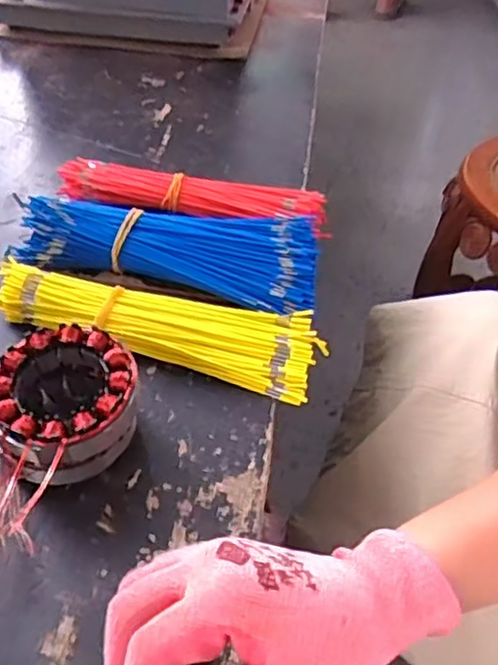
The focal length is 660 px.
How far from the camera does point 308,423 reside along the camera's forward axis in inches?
44.02

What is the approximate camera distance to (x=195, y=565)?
10.89 inches

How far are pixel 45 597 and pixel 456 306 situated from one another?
39.7 centimetres

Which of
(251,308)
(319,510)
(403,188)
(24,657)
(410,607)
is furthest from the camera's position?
(403,188)

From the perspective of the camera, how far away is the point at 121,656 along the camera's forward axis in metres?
0.259

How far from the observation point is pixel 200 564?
276 millimetres

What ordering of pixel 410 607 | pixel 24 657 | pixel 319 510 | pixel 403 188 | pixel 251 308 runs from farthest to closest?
pixel 403 188 > pixel 319 510 > pixel 251 308 > pixel 24 657 > pixel 410 607

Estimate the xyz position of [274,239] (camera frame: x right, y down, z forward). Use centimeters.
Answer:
(2.1, -7.5, 52.4)

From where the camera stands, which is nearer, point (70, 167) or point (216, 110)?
point (70, 167)

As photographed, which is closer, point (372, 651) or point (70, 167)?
point (372, 651)

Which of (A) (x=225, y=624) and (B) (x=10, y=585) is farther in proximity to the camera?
(B) (x=10, y=585)

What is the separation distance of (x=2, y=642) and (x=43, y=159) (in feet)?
1.515

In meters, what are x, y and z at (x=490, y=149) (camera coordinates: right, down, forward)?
(0.379, -0.287, 1.035)

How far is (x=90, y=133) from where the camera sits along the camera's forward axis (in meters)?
0.695

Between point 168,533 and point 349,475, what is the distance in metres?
0.212

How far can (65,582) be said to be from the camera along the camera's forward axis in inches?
14.40

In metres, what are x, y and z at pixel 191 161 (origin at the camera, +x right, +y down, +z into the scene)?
(-0.059, -0.175, 0.665)

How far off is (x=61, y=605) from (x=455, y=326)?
370 mm

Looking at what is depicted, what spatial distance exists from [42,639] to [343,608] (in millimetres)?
171

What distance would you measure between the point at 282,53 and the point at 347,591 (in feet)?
2.372

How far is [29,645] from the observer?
13.47 inches

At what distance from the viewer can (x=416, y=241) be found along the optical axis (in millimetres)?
1488

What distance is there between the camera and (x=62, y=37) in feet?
2.714
